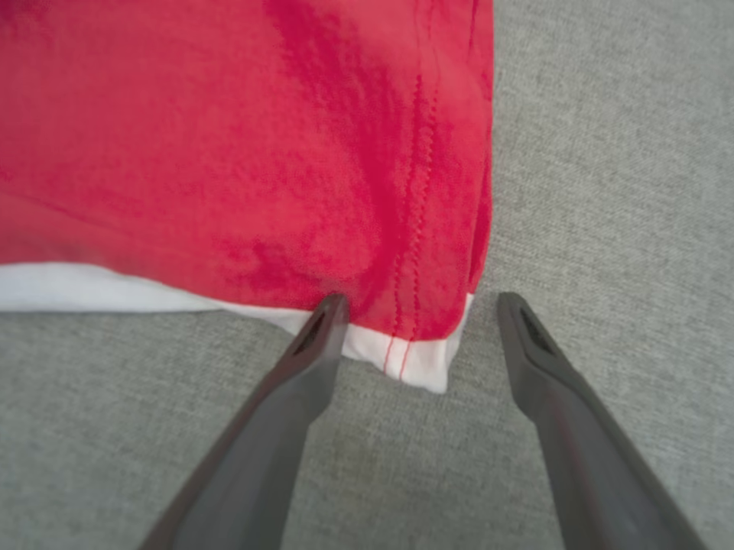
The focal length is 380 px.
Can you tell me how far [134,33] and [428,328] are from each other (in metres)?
0.117

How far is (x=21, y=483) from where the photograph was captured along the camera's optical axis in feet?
0.318

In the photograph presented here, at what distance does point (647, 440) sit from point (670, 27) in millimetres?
141

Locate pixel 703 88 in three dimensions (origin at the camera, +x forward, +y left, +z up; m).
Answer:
(0.116, -0.116, 0.065)

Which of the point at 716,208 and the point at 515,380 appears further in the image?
the point at 716,208

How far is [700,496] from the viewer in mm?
92

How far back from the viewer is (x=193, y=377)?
0.098m

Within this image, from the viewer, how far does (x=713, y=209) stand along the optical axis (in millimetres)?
107

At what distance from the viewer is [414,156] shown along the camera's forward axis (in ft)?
0.310

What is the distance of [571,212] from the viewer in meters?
0.105

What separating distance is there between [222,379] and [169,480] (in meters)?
0.027

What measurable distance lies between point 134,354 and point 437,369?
7.6 cm

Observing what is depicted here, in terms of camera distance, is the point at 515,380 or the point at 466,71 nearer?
the point at 515,380

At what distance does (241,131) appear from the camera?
0.108m

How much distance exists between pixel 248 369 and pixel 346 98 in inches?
2.99

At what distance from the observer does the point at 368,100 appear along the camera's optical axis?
10.0cm

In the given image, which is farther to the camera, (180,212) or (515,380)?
(180,212)

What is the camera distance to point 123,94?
10.9 centimetres

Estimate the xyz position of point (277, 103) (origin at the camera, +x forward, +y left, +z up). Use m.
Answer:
(0.108, 0.025, 0.048)

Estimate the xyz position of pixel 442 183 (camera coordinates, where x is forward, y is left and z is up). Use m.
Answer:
(0.093, -0.019, 0.023)

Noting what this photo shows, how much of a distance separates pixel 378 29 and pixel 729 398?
14.4 cm
